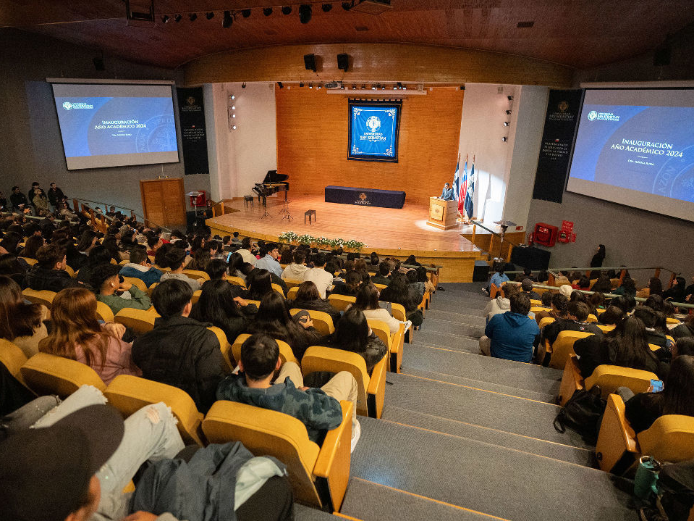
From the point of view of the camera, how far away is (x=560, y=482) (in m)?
2.33

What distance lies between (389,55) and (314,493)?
960 centimetres

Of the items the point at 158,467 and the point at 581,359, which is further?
the point at 581,359

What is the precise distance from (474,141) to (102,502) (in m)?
12.3

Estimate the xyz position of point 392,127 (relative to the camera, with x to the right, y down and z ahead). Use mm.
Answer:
(1565, -4604, 14149)

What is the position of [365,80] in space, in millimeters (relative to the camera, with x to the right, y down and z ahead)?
(425, -4306, 9767)

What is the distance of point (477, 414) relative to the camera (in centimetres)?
314

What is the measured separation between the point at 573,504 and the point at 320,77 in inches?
398

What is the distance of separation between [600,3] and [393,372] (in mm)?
6775

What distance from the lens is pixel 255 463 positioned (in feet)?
5.19

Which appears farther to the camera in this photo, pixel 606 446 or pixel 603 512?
pixel 606 446

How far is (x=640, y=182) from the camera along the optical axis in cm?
816

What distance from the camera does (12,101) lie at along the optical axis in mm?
9773

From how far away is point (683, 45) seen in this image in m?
7.47

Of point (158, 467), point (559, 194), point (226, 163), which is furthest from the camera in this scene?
point (226, 163)

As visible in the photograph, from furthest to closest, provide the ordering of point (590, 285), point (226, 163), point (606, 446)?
point (226, 163) > point (590, 285) > point (606, 446)

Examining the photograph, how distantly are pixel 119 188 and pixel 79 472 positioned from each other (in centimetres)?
1287

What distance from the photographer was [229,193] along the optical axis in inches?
538

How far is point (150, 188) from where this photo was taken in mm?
12532

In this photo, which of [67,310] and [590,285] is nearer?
[67,310]

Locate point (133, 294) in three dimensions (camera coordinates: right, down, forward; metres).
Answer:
(-1.84, 0.29, 3.48)

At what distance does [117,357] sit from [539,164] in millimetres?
10785

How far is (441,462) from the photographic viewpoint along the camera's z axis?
2418 mm
